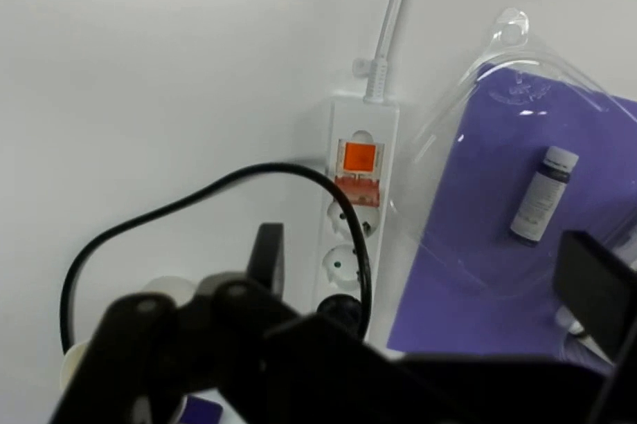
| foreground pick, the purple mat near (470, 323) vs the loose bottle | the loose bottle |
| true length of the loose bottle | 3.0 inches |
